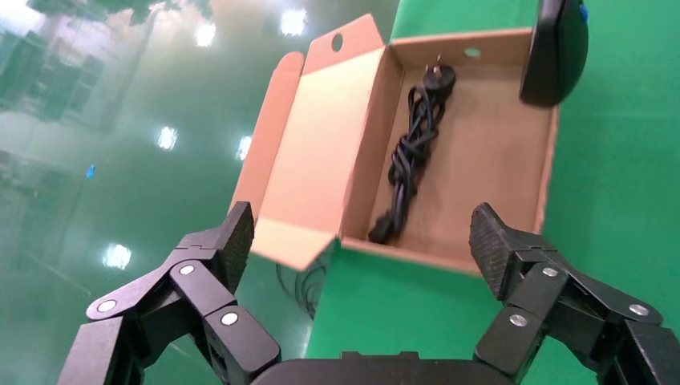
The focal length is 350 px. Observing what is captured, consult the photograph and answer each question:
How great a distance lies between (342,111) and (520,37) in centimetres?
21.1

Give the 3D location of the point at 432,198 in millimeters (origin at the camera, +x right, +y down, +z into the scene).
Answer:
(99, 2, 377)

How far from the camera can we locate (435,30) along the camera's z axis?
0.42 meters

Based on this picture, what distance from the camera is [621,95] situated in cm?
32.2

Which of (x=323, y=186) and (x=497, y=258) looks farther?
(x=323, y=186)

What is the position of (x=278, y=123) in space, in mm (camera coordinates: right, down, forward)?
(-89, -105, 497)

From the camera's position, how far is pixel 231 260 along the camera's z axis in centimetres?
12.9

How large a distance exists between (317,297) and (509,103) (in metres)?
0.31

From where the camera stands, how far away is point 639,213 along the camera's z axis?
0.972 ft

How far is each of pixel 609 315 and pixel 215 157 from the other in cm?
55.4

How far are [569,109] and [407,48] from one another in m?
0.18

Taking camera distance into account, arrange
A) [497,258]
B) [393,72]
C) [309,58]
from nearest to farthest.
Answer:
[497,258] → [393,72] → [309,58]

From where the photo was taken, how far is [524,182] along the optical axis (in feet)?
1.11

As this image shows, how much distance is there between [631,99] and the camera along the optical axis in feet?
1.04

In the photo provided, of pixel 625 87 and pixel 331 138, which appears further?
pixel 331 138

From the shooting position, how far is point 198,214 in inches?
21.73

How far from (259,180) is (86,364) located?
42.0 centimetres

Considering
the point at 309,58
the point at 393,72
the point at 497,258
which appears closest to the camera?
the point at 497,258

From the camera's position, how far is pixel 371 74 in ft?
1.40

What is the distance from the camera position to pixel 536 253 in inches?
4.73

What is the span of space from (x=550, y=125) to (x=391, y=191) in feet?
0.55

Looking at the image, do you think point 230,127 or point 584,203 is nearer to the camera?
point 584,203

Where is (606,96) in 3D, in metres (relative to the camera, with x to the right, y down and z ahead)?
(0.252, -0.095, 0.327)
